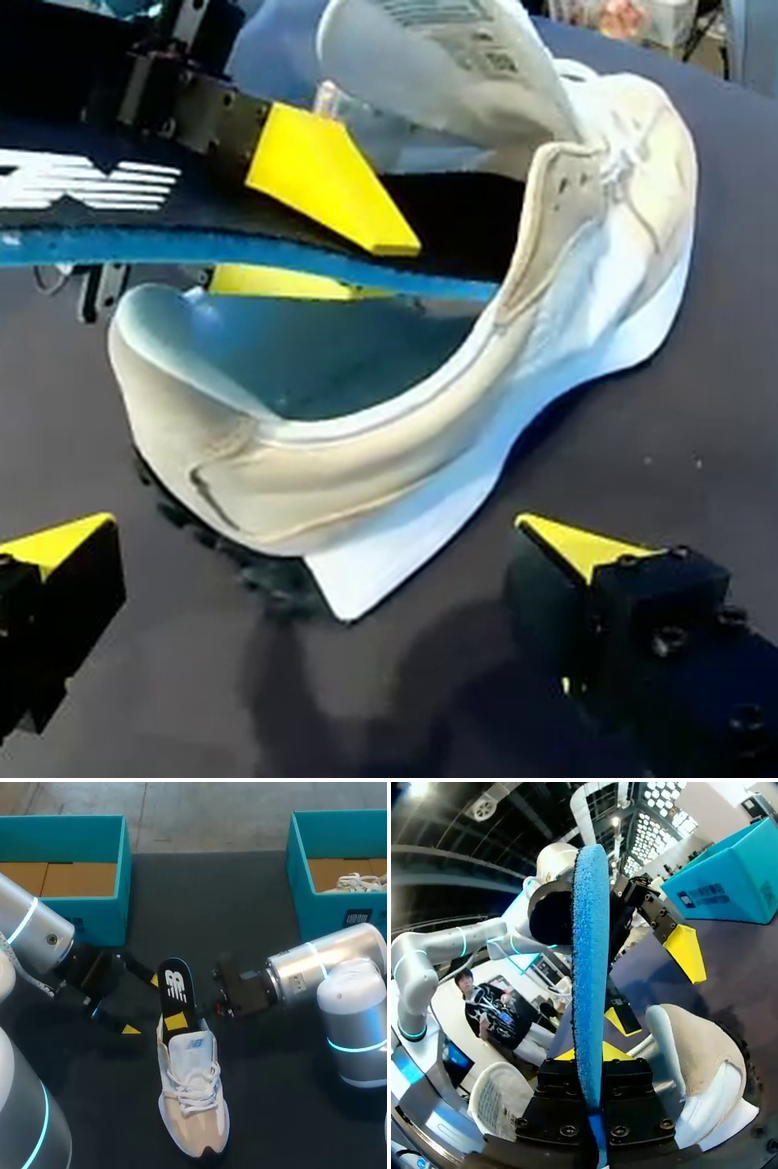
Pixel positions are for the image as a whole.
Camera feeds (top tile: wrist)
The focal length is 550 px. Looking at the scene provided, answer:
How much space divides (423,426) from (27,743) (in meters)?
0.227

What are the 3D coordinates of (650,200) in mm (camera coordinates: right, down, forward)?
(104, -69, 186)

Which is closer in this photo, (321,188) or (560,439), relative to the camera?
(321,188)

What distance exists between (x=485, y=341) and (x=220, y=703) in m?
0.160

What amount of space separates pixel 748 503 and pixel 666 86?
0.986 ft

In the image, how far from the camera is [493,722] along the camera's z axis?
15.4cm

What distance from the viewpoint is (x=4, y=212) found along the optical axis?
0.061 m

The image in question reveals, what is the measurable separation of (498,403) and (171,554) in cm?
15.0

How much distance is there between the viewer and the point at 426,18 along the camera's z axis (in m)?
0.127

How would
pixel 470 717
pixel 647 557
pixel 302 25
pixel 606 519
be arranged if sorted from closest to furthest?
1. pixel 647 557
2. pixel 470 717
3. pixel 606 519
4. pixel 302 25

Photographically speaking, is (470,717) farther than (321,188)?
Yes

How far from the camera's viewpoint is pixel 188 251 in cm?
8.1

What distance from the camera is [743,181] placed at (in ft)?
0.822

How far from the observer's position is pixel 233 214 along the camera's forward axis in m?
0.093

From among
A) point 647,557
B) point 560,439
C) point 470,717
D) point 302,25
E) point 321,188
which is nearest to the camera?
point 647,557

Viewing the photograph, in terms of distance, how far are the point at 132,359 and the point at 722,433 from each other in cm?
20.5

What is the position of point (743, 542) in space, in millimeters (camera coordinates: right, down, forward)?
(130, 59, 163)

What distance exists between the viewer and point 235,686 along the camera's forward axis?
176 mm

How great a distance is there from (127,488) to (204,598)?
7.3cm

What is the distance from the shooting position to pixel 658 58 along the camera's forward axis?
337 millimetres

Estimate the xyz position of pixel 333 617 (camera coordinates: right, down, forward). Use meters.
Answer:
(-0.018, 0.083, 0.186)

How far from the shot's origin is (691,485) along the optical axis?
180mm

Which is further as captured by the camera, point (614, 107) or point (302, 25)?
point (302, 25)
